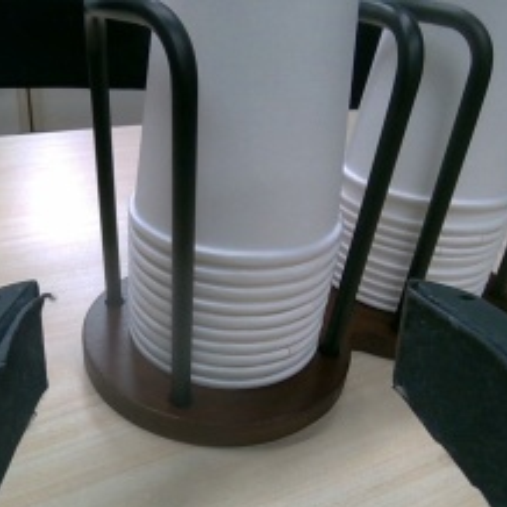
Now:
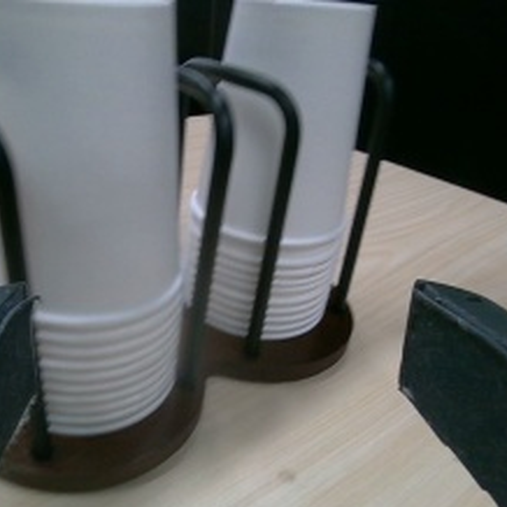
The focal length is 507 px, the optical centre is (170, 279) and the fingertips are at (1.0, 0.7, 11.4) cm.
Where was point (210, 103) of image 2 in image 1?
[398, 24]
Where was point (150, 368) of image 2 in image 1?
[298, 322]
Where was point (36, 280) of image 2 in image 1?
[199, 202]
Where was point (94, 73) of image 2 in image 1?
out of view
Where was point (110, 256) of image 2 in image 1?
[276, 184]
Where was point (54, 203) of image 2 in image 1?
[226, 119]
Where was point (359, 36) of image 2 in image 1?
out of view
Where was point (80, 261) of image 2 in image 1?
[244, 186]
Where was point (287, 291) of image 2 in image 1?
[448, 262]
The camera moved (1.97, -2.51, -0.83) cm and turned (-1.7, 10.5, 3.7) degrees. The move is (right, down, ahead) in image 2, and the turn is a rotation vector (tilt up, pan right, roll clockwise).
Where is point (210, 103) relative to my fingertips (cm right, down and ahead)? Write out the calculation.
Match in image 1: (398, 24)
Lens distortion: small
With the camera's turn undone = (398, 24) rotated by (1.7, -10.5, -3.7) degrees = (280, 10)
Shift in y = 10 - 103 = -93 px
Pixels from centre = 10 - 279 = -269 px
Depth = (focal length * move down - pixels from centre * move ahead) / shift = (507 * (-2.51) - (-269) * (-0.83)) / (-93) = (-1272.57 - 223.27) / (-93) = -1495.84 / (-93) = 16.1 cm
Right of the camera = (x - centre x) * depth / focal length = (210 - 170) * 16.1 / 507 = 1.3 cm
Down from the camera = (y - centre y) * depth / focal length = (103 - 279) * 16.1 / 507 = -5.6 cm
Offset = (right, down, depth) - fingertips = (1.3, -5.6, 16.1) - (1.0, 0.7, 11.4) = (0.3, -6.3, 4.7) cm
Between the fingers? no
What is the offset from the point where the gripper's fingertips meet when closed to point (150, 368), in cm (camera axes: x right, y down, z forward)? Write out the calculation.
Match in image 1: (298, 322)
Lens distortion: small
With the camera's turn undone = (298, 322) rotated by (1.7, -10.5, -3.7) degrees = (204, 301)
Shift in y = 301 - 368 = -67 px
Pixels from centre = 301 - 279 = 22 px
Depth = (focal length * move down - pixels from centre * move ahead) / shift = (507 * (-2.51) - 22 * (-0.83)) / (-67) = (-1272.57 - (-18.26)) / (-67) = -1254.31 / (-67) = 18.7 cm
Right of the camera = (x - centre x) * depth / focal length = (150 - 170) * 18.7 / 507 = -0.7 cm
Down from the camera = (y - centre y) * depth / focal length = (368 - 279) * 18.7 / 507 = 3.3 cm
Offset = (right, down, depth) - fingertips = (-0.7, 3.3, 18.7) - (1.0, 0.7, 11.4) = (-1.7, 2.6, 7.3) cm
Between the fingers? no
